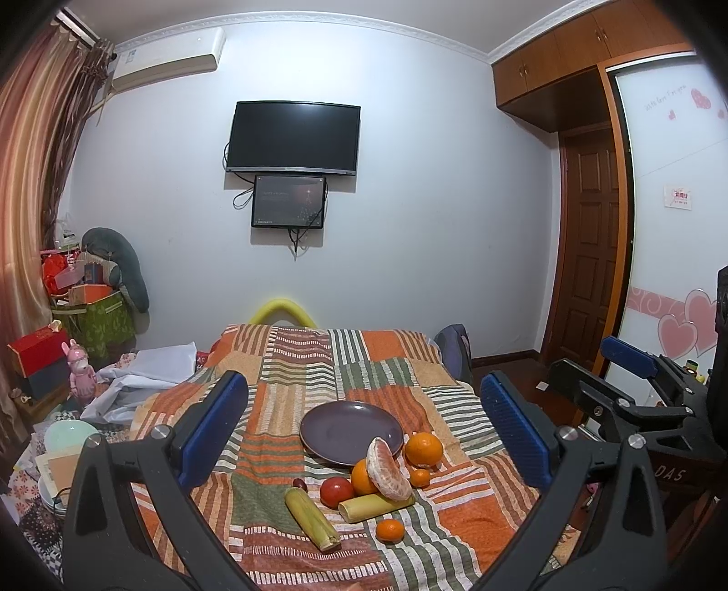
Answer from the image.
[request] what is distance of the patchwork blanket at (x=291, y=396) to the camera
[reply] 590mm.
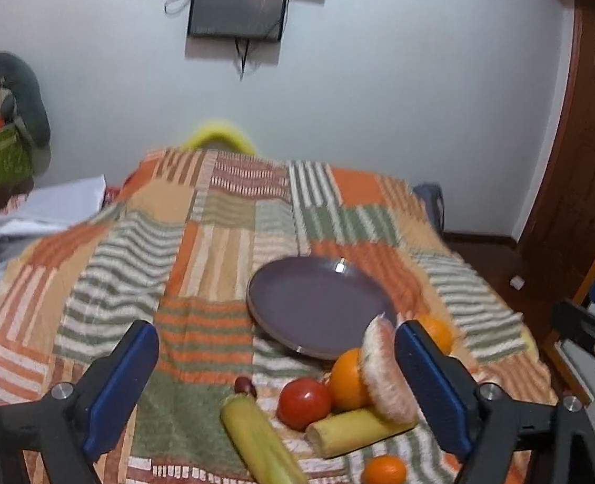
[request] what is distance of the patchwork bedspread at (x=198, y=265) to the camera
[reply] 429mm.
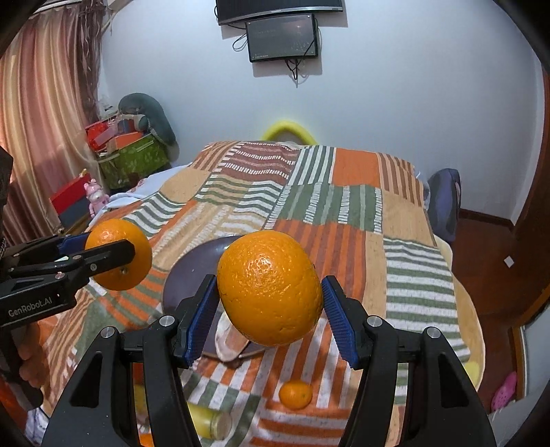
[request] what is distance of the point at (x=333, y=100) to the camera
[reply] 1033mm.
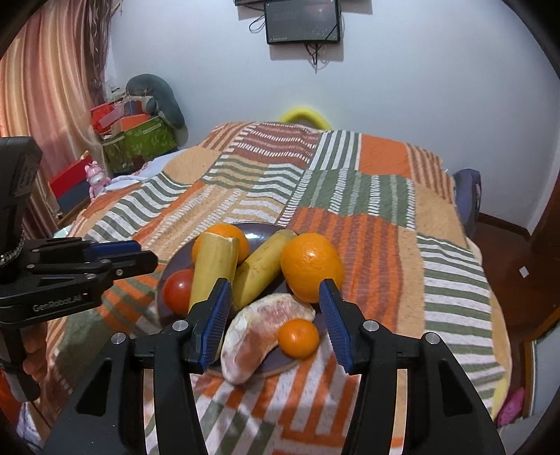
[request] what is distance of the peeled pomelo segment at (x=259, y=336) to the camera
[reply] 170mm.
